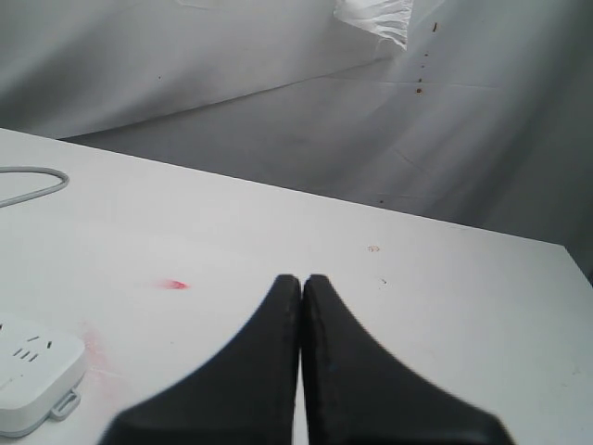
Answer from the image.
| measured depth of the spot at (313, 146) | 40 inches |
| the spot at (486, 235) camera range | 27 inches |
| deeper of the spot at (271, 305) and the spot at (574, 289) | The spot at (574, 289) |
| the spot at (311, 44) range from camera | 35 inches |
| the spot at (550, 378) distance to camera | 17 inches |
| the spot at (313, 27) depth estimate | 35 inches |
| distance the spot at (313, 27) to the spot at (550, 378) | 28 inches |
